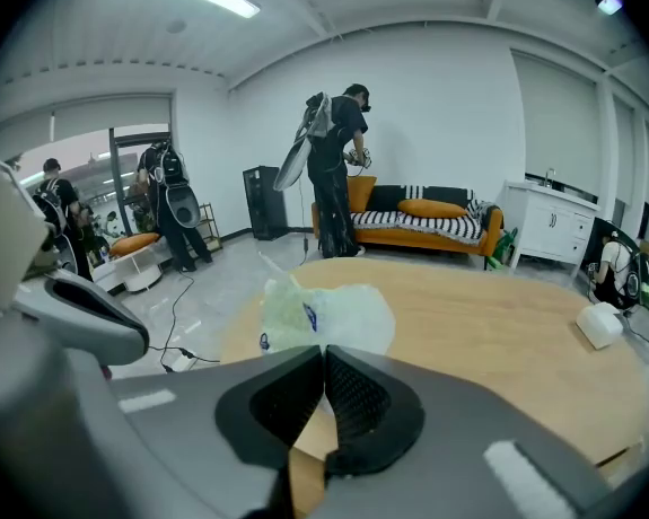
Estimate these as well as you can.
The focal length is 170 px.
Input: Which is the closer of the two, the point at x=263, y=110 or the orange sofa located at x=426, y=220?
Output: The orange sofa located at x=426, y=220.
